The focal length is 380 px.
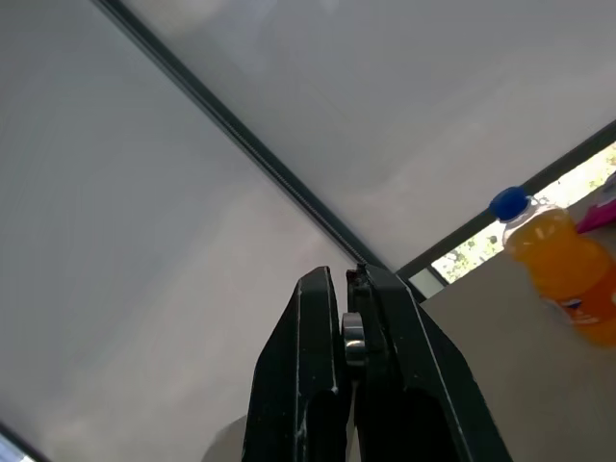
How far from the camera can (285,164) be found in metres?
0.757

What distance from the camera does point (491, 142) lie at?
2.053 feet

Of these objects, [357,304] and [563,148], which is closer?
[357,304]

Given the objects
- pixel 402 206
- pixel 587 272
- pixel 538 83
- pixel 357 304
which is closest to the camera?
pixel 357 304

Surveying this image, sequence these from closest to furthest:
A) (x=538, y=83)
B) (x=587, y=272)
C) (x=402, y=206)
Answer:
(x=587, y=272) → (x=538, y=83) → (x=402, y=206)

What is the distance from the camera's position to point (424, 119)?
0.640 meters

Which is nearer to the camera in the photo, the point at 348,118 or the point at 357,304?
the point at 357,304

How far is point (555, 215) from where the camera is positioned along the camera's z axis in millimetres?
298

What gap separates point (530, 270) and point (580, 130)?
0.393 meters

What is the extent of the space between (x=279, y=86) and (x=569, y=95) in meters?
0.460

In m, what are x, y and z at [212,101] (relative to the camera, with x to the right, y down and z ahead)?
(-0.172, -0.245, 0.718)

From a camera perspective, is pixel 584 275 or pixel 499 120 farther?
pixel 499 120

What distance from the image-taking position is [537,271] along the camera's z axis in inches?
12.39

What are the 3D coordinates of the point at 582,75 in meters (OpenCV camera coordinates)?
(0.406, -0.226, 0.546)

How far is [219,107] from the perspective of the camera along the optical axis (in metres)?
0.721

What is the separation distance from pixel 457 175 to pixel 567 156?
0.537 ft

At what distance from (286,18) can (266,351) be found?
673 millimetres

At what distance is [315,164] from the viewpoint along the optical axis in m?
0.741

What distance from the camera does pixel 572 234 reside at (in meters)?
0.294

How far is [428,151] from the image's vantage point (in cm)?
66.3

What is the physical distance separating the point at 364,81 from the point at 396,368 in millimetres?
645

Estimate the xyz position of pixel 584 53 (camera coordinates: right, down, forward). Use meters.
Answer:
(0.399, -0.252, 0.534)

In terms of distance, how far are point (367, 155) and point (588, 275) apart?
0.457m
